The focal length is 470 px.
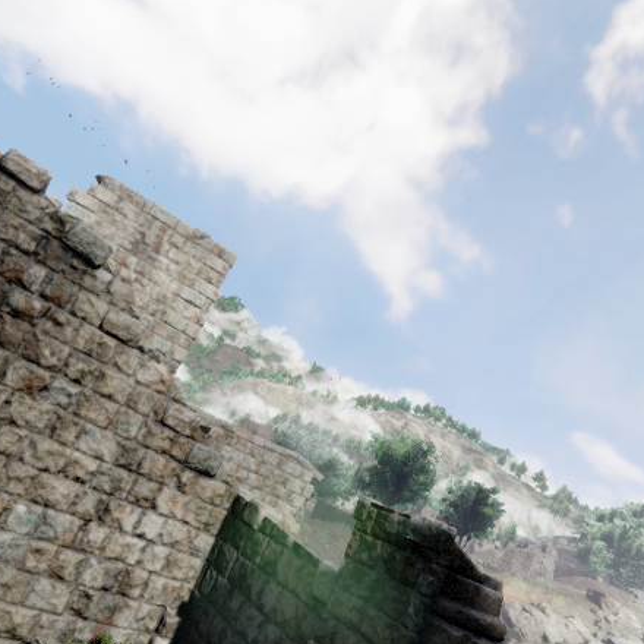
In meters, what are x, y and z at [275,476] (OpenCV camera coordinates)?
(-1.54, 5.11, 14.86)

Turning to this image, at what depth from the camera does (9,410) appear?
6.84 m

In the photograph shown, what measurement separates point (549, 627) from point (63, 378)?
50.9 metres

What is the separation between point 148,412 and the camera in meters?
8.07

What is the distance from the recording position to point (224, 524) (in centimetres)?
856

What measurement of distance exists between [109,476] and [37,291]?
3197 millimetres

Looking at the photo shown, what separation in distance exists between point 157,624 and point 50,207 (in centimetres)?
733

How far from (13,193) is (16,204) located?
16cm

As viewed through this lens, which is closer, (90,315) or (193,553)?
(90,315)

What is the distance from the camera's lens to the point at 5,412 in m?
6.80

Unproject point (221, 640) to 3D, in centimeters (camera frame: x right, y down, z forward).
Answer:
(-157, 499, 680)

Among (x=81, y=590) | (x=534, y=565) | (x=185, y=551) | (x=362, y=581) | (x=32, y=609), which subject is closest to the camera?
(x=362, y=581)

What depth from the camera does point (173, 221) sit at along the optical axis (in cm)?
1369

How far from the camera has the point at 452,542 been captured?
4.78 meters

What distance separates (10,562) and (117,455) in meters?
2.11

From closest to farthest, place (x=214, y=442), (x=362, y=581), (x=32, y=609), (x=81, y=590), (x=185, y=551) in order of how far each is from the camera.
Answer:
1. (x=362, y=581)
2. (x=32, y=609)
3. (x=81, y=590)
4. (x=185, y=551)
5. (x=214, y=442)

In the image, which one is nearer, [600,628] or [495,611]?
[495,611]

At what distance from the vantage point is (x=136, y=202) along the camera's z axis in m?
13.3

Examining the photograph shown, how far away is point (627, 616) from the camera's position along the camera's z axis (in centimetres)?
4515

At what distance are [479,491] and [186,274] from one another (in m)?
51.4

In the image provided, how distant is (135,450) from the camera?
309 inches

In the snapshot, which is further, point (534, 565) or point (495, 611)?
point (534, 565)

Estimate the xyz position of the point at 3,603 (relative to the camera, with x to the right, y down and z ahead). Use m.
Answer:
(-4.77, 4.22, 6.44)
